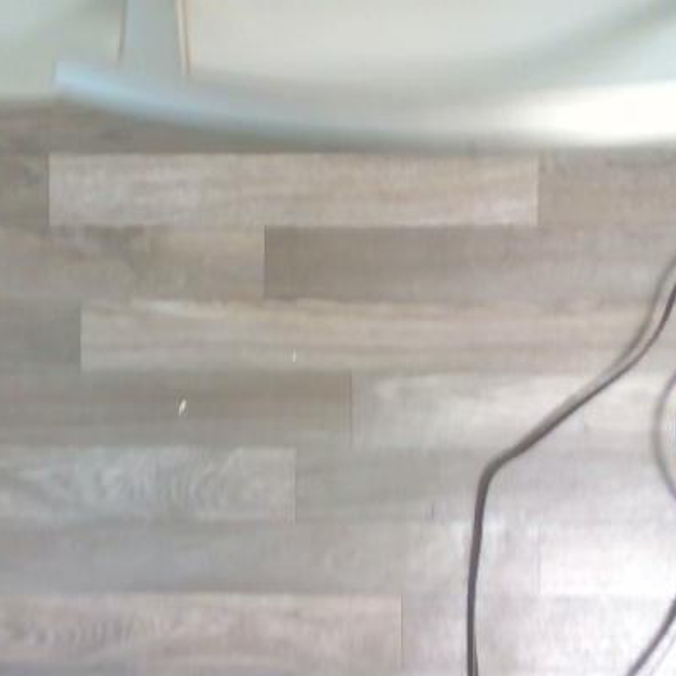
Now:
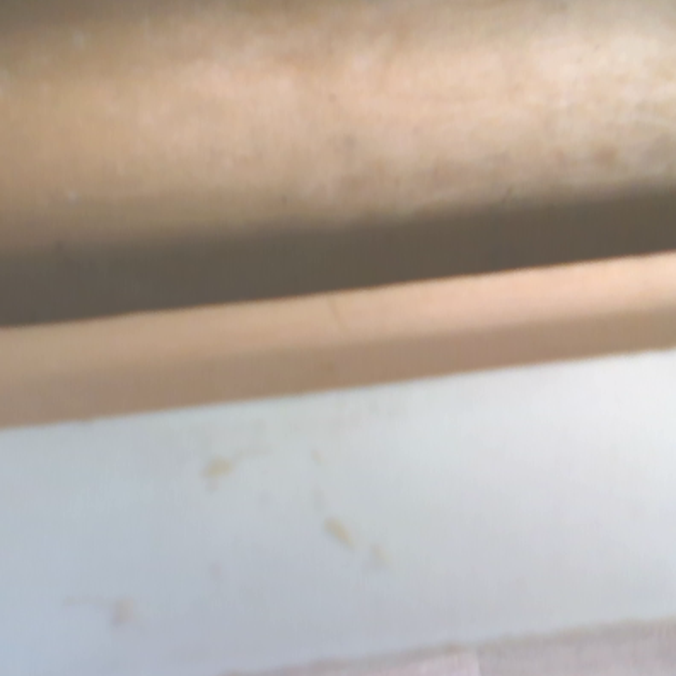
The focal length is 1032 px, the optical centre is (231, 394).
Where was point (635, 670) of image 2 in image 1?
out of view
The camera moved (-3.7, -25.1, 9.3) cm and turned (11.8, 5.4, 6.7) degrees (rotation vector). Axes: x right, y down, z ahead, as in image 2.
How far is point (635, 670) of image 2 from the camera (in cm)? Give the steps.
In image 1: out of view, so can't triangulate
Depth: about 89.5 cm
